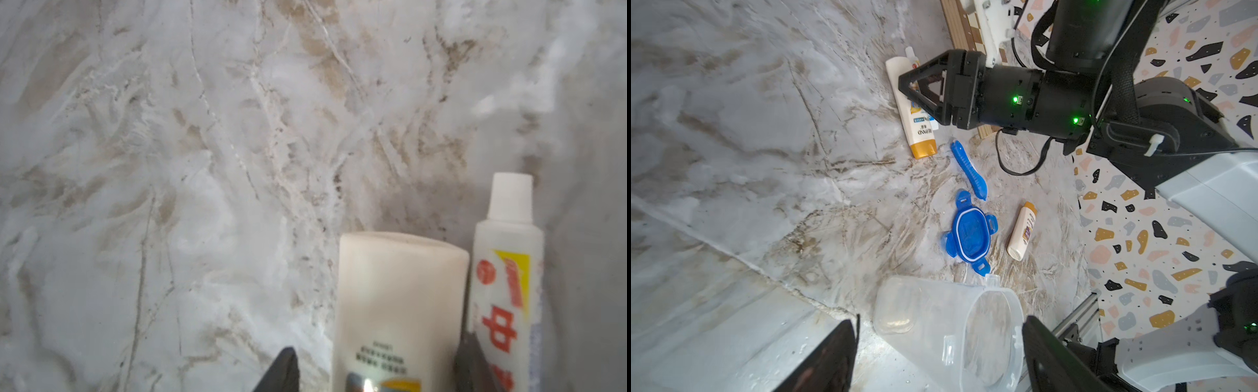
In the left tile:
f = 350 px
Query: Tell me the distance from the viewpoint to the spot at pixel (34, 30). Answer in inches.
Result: 9.4 in
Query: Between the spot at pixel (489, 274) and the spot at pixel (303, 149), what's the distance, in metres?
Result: 0.081 m
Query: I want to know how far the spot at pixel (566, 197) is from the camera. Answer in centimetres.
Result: 9.3 cm
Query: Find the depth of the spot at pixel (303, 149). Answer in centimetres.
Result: 14.1 cm
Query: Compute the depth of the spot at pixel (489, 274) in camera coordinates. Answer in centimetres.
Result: 9.3 cm
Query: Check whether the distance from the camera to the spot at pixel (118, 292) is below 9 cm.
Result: No
